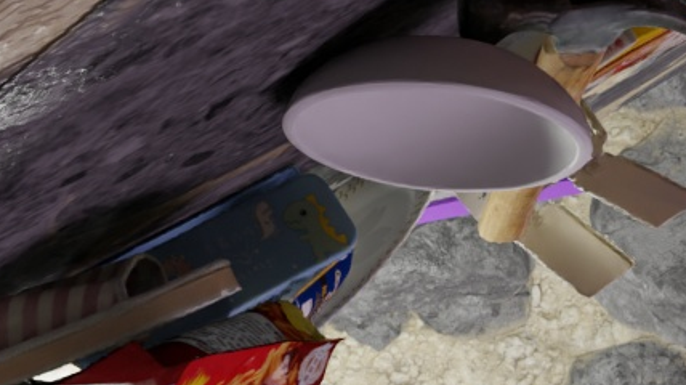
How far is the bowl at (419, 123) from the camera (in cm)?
71.6
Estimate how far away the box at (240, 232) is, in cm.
95.7
